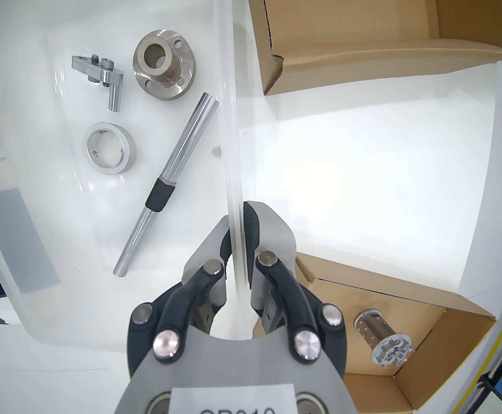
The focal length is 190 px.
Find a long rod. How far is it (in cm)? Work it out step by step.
Pixel: (173, 172)
Opposite edges: (155, 181), (173, 190)
Apparent size = √((173 − 155)² + (190 − 181)²) = 20 px
True size ≈ 2.0 cm
Distance from the camera = focal length × true size / apparent size = 190 × 2.0 / 20 = 19.0 cm
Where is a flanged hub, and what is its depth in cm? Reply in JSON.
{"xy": [164, 65], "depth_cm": 15.9}
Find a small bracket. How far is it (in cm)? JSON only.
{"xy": [102, 73], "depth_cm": 16.4}
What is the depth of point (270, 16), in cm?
16.8
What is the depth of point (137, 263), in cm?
23.8
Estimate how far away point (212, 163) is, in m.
0.209
